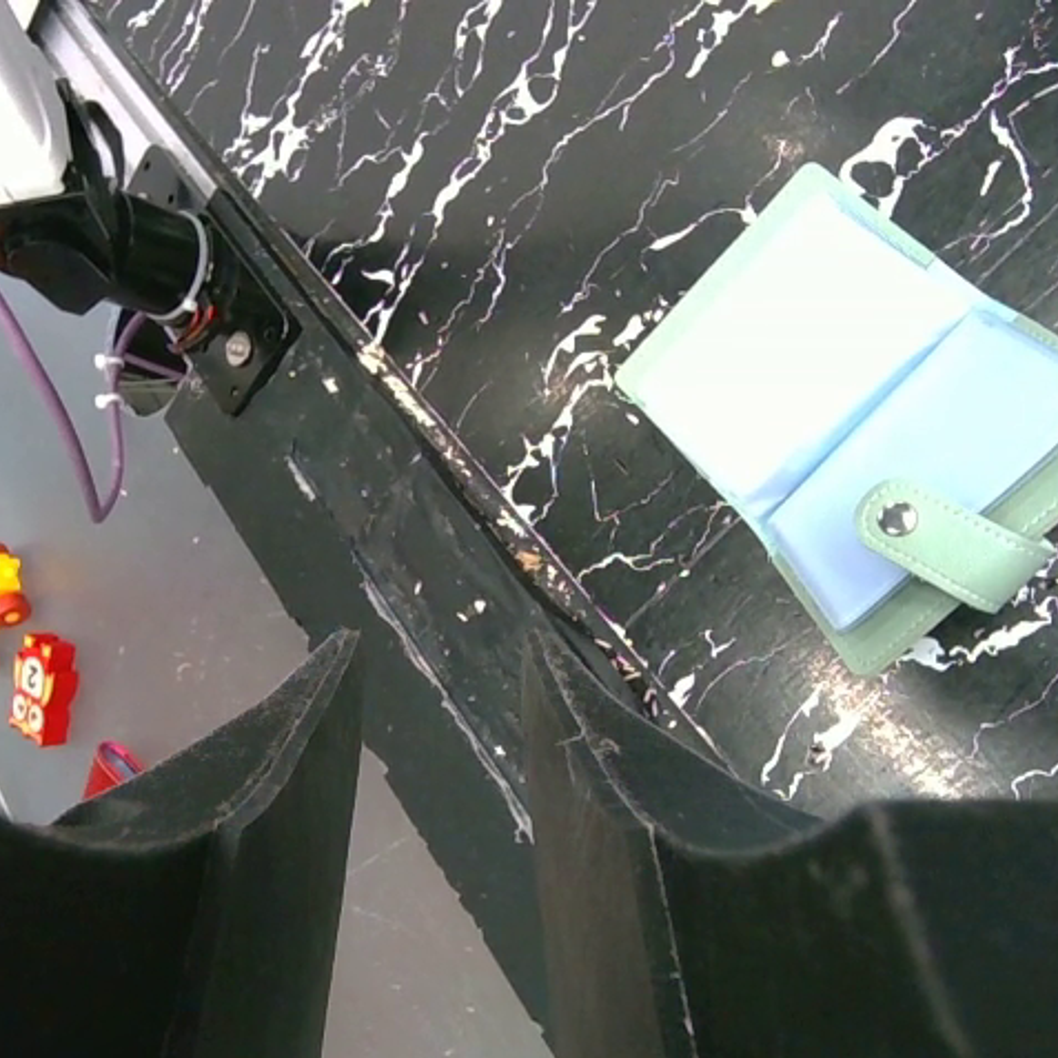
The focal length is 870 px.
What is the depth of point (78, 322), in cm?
60.8
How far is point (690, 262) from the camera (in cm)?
33.7
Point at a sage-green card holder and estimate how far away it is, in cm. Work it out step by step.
Pixel: (894, 426)
Edge pixels: (763, 540), (988, 297)
Span in the image = √((988 - 763)² + (540 - 297)²) = 331 px
Actual span ≈ 10.2 cm
Depth = focal length × actual span / span in the image = 870 × 10.2 / 331 = 26.8 cm
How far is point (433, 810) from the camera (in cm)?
39.9
